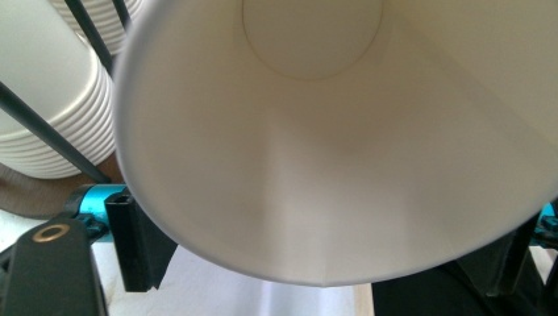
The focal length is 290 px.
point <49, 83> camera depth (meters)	0.127
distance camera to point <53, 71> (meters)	0.127
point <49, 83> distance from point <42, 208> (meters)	0.079
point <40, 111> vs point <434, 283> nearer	point <40, 111>
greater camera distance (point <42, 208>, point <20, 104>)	point <42, 208>
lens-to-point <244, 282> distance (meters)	0.170
